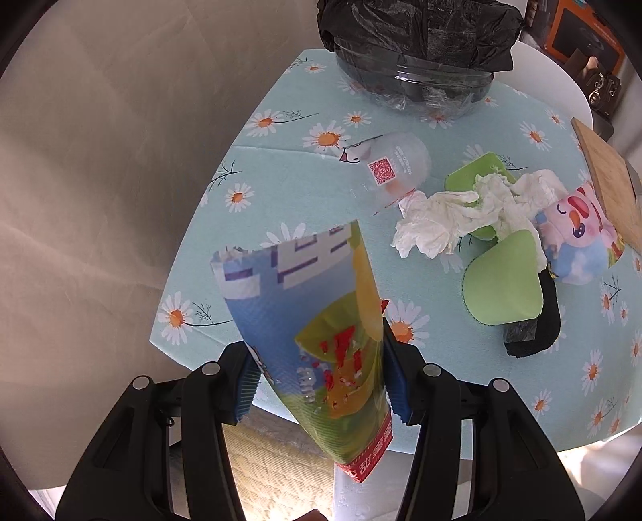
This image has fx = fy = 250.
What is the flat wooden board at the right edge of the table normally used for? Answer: It is normally used as a surface for cutting or serving food.
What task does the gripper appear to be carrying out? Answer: Picking up a colourful packet
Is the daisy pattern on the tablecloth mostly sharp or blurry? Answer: Sharp
What is the distance between the camera and the snack packet seen at (317,321)? Report lengths in centimetres. No need to be exact. Answer: around 6cm
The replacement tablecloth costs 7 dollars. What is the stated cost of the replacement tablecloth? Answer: The replacement tablecloth costs 7 dollars.
